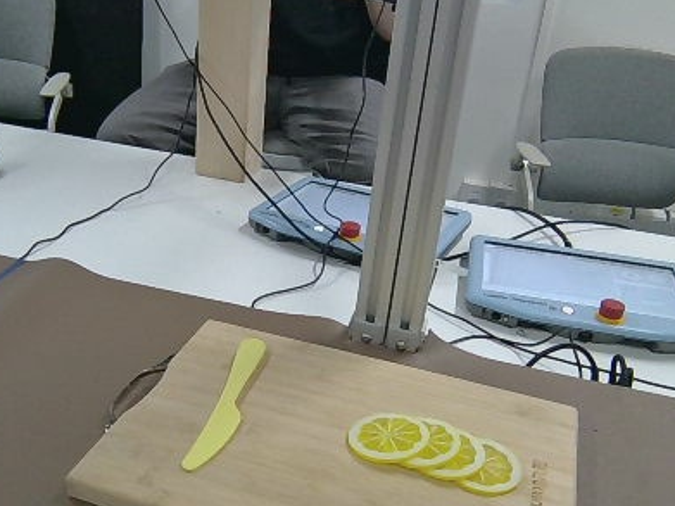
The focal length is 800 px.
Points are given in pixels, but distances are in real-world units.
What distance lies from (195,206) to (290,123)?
446 mm

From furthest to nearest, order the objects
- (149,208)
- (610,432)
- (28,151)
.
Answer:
(28,151), (149,208), (610,432)

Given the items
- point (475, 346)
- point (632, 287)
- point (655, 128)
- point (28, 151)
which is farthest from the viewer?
point (655, 128)

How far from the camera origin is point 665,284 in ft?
3.667

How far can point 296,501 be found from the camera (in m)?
0.527

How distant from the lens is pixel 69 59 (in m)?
2.646

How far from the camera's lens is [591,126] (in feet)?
7.588

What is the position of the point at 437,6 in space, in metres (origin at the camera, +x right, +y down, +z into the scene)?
(0.075, -0.186, 0.617)

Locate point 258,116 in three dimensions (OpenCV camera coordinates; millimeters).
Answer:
(-143, -245, 1437)

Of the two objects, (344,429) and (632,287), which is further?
(632,287)

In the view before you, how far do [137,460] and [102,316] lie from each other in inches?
9.22

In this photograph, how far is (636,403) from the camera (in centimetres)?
70.7

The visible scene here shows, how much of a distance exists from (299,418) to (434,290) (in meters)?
0.521

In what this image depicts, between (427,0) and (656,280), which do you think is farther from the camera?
(656,280)

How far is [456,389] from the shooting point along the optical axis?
667mm

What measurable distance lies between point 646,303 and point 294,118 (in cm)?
85.1

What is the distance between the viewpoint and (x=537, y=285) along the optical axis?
3.549 feet

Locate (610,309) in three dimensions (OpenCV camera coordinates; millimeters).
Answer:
(330, 70, 993)

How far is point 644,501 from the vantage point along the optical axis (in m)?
0.593

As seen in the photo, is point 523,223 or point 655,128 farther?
point 655,128

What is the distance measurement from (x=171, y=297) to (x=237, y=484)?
29.7 centimetres

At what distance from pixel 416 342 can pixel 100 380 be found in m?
0.280

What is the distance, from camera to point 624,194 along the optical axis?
231.5 centimetres
